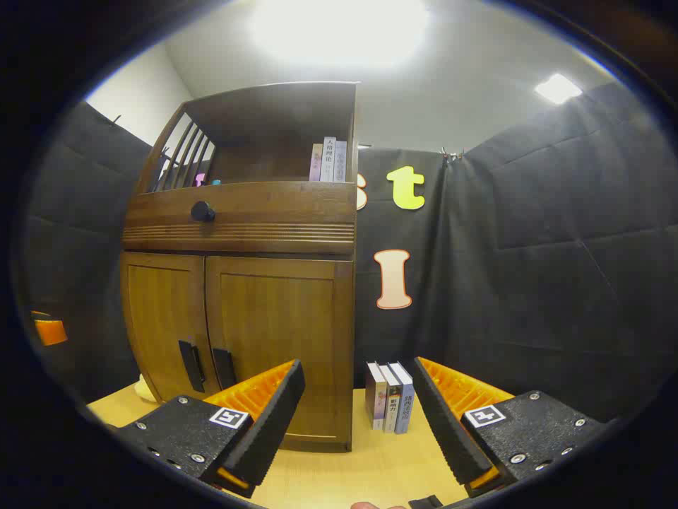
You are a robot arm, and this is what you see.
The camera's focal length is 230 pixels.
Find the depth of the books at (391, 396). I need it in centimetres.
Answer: ~46.1 centimetres
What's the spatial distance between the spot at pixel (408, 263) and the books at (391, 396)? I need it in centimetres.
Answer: ~77.2 centimetres
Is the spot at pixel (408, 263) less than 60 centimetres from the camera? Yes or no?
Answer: no
